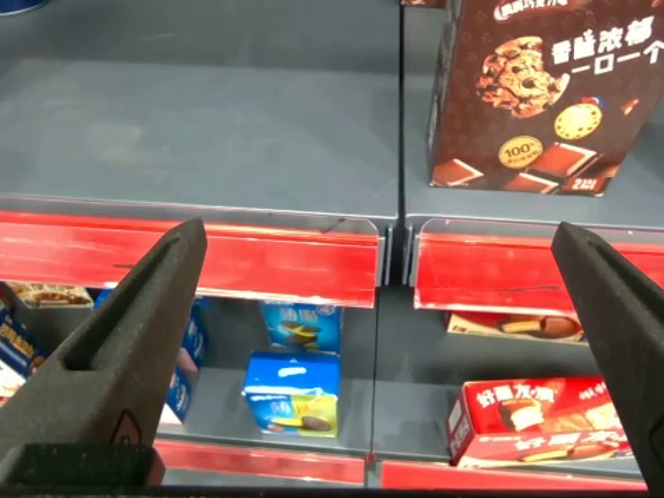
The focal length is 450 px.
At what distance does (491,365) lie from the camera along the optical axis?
605mm

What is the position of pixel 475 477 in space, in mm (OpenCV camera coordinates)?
(173, 276, 536)

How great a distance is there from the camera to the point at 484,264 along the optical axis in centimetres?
22.8

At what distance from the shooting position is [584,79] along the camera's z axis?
0.18m

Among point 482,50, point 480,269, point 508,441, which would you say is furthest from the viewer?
point 508,441

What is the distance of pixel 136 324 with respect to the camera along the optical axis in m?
0.09

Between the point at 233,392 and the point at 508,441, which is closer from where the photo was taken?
the point at 508,441

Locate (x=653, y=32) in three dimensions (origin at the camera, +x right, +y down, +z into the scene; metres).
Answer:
(0.124, -0.084, 0.168)

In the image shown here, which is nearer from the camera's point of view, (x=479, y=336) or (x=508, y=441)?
(x=508, y=441)

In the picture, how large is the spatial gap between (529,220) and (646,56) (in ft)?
0.28

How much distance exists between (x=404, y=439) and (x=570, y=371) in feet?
0.80

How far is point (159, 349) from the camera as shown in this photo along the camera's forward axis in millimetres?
93

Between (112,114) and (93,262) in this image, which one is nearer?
(93,262)

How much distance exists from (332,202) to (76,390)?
0.18 m

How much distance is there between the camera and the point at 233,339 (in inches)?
24.79

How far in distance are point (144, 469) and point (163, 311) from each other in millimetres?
38

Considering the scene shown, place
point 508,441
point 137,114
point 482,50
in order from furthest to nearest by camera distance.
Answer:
point 508,441 > point 137,114 > point 482,50

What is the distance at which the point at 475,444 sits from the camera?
47.2 cm

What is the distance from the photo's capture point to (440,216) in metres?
0.23

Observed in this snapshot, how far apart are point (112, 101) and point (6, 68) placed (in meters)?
0.10

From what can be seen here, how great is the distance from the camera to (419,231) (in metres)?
0.23

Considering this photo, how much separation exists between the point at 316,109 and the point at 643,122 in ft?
0.59

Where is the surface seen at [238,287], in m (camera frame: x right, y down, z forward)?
(-0.050, 0.021, 0.248)
